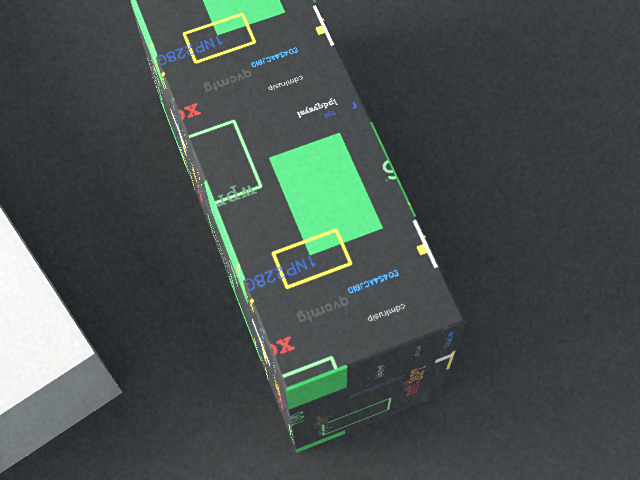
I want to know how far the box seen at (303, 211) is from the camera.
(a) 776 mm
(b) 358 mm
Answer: (b) 358 mm
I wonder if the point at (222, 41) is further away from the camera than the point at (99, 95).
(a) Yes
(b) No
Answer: (b) No
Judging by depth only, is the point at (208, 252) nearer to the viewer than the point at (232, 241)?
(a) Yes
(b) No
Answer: (b) No
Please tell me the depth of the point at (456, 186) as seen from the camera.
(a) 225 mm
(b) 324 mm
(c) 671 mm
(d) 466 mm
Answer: (d) 466 mm
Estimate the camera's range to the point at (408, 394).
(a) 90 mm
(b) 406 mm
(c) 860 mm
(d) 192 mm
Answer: (b) 406 mm
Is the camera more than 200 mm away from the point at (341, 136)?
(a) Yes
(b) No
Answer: (a) Yes
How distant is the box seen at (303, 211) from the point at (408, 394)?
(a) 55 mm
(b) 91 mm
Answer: (b) 91 mm
